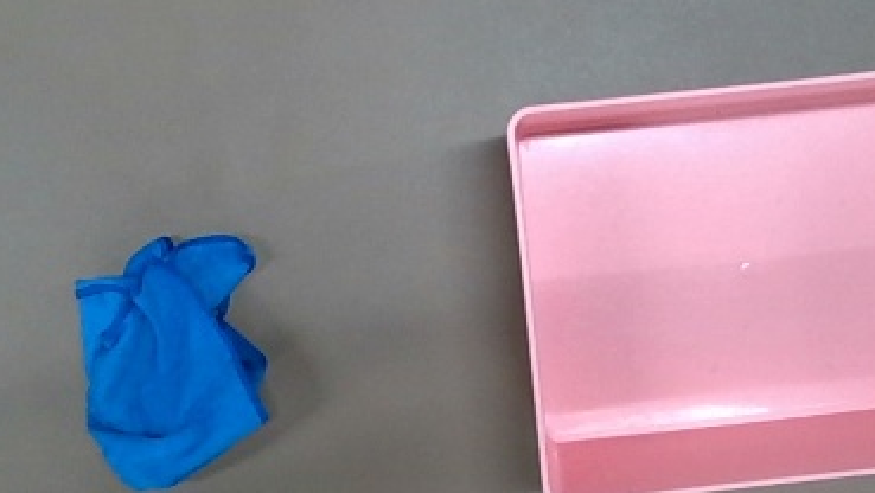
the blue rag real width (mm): 116
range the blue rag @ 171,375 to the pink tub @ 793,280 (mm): 427
